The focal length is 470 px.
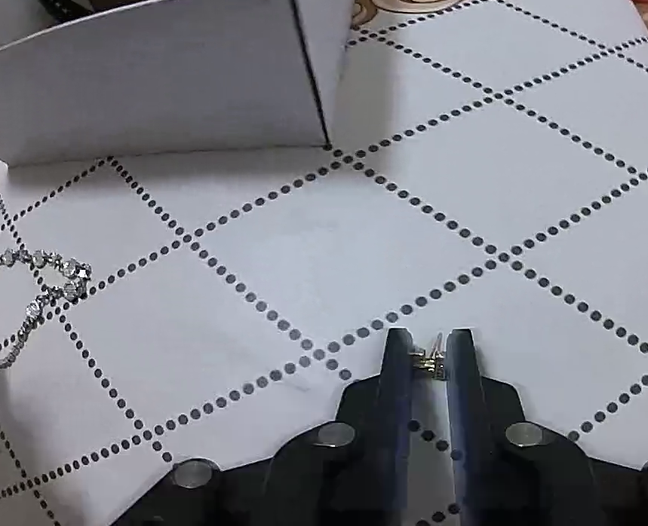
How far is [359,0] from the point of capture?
198mm

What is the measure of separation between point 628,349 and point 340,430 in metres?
0.092

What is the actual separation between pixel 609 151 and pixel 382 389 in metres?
0.120

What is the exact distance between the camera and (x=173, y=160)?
17.7 centimetres

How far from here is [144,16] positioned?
11.3cm

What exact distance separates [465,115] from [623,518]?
0.466ft

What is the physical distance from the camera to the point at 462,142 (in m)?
0.155

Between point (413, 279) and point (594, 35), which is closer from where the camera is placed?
point (413, 279)

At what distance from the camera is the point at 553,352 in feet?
0.397

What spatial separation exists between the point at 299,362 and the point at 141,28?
0.109m

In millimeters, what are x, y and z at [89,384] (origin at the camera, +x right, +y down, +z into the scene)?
(-85, 43, 146)

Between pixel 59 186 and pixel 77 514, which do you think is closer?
pixel 77 514

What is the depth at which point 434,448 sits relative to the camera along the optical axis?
118 millimetres

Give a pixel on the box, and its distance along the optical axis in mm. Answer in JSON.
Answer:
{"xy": [153, 74], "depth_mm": 136}

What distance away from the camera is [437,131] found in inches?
6.24

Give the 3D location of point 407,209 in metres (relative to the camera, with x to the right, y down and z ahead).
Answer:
(0.027, -0.017, 0.148)

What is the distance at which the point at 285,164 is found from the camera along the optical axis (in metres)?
0.165

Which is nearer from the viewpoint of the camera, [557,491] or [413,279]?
[557,491]
